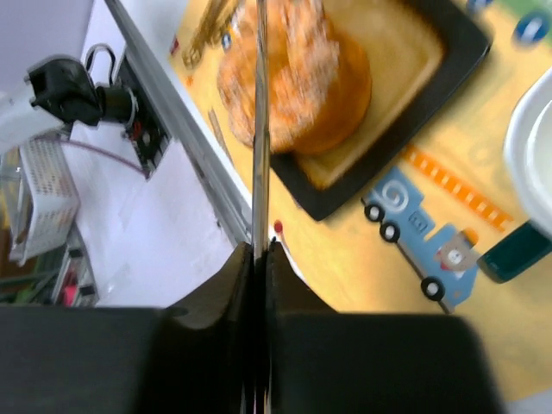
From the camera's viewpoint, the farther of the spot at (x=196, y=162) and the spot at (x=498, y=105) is the spot at (x=196, y=162).
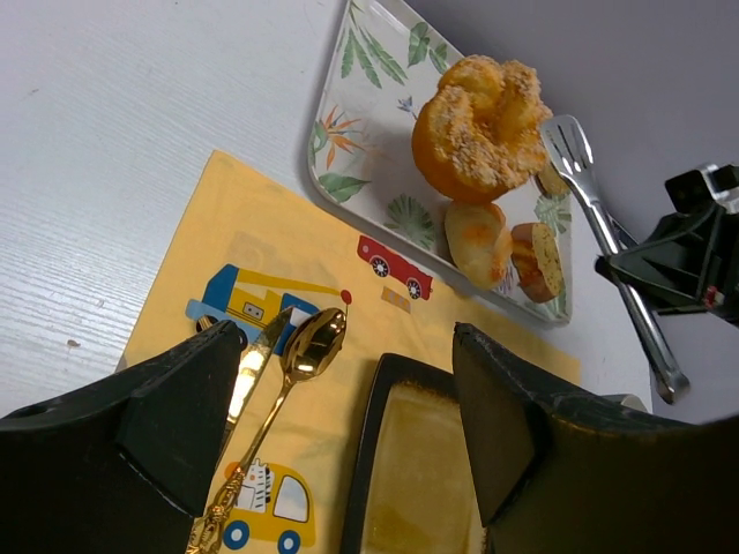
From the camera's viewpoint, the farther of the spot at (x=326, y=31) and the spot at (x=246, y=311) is the spot at (x=326, y=31).
